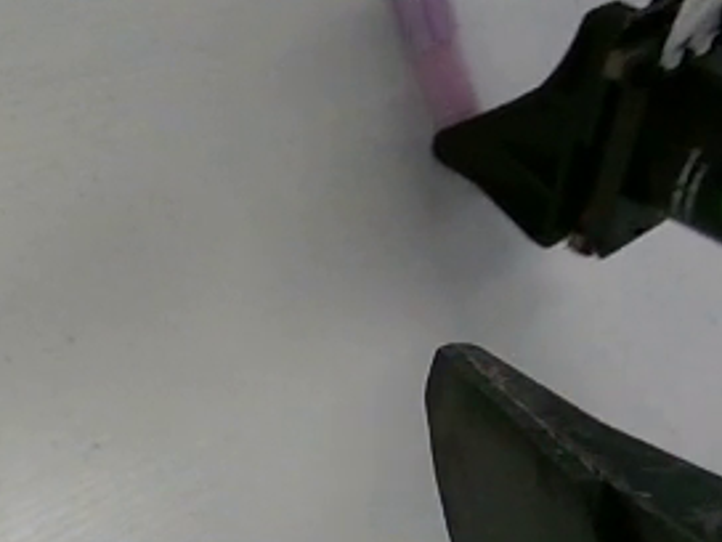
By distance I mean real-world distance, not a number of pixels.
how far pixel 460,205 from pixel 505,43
about 9.4 centimeters
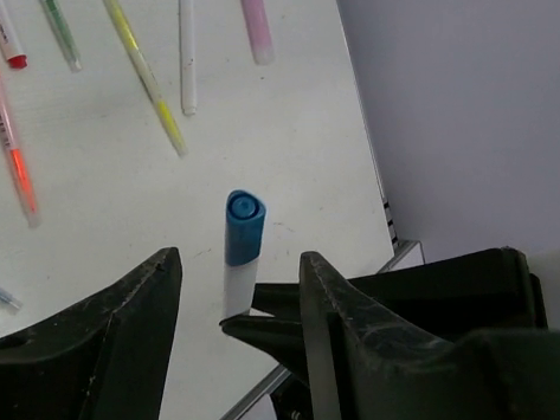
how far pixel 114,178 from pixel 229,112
about 14.9 centimeters
